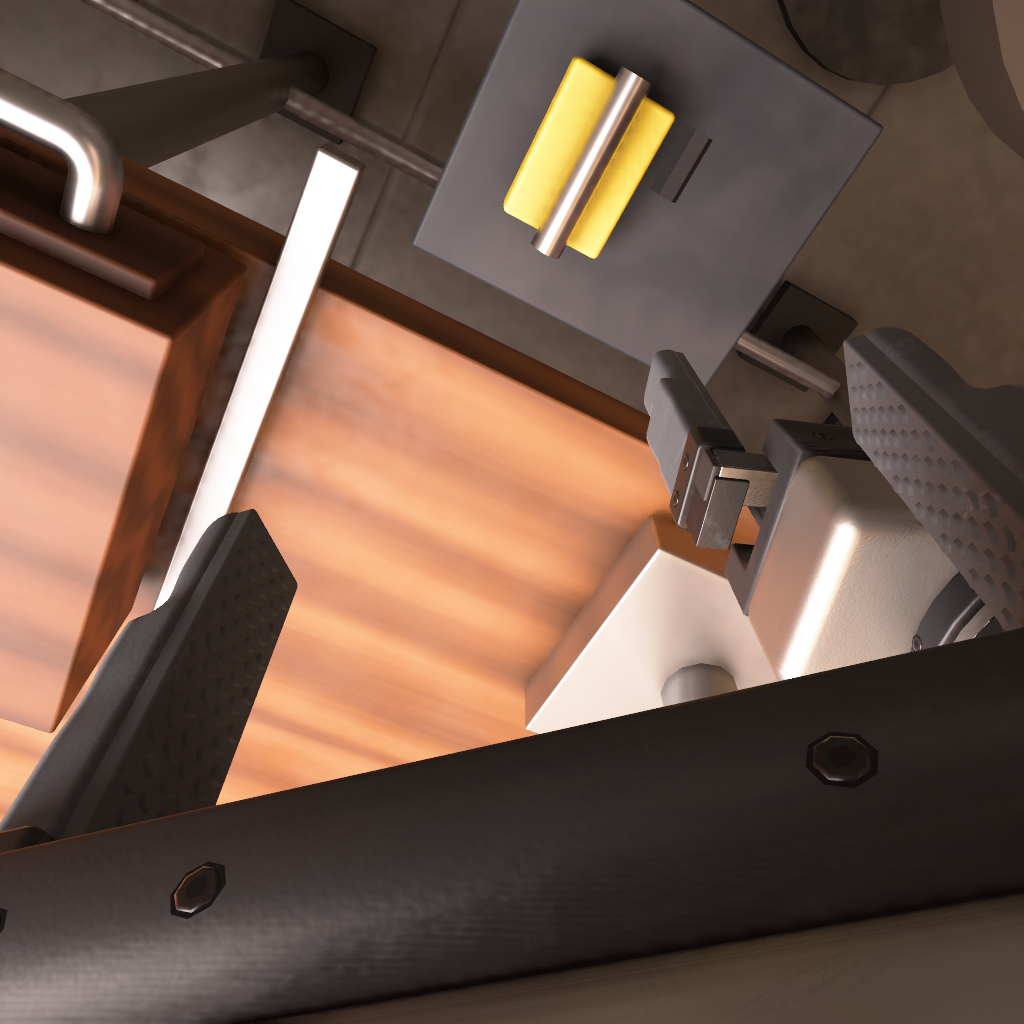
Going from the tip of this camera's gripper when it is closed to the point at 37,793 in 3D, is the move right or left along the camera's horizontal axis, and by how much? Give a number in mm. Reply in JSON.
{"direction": "left", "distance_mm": 66}

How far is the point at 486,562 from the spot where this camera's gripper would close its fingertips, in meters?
0.32

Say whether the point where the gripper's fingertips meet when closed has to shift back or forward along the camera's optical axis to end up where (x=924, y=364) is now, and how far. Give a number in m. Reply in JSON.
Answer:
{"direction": "back", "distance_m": 0.031}

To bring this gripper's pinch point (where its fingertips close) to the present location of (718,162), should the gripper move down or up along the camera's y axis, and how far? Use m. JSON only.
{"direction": "up", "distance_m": 0.125}

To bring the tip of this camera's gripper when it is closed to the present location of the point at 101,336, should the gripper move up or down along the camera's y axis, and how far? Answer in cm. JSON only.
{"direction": "up", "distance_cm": 5.3}

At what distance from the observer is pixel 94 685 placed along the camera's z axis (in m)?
0.12

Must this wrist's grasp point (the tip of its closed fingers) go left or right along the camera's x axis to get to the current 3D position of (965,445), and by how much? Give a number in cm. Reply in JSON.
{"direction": "right", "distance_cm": 5.1}

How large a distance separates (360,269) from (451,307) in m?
0.16

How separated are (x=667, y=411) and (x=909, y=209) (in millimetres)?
1262

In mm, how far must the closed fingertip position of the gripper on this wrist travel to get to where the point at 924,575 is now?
81

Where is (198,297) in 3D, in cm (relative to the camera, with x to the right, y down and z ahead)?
(-12.1, -8.3, 31.3)

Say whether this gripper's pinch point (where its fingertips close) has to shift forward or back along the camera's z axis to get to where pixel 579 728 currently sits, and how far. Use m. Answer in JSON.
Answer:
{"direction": "back", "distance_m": 0.086}

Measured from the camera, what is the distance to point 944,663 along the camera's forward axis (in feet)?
0.20

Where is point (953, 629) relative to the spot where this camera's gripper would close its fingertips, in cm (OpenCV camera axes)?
(8.1, 3.1, 0.8)

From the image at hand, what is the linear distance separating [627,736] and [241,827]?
0.111 ft

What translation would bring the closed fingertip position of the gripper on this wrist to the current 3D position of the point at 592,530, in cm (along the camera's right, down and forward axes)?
(3.9, 1.8, 30.0)

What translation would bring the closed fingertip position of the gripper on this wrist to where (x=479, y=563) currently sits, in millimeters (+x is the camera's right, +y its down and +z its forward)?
(-25, 37, 312)

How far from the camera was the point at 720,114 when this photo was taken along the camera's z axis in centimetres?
29.7

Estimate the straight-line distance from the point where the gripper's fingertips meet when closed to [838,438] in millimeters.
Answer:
81

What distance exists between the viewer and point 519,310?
1355 millimetres
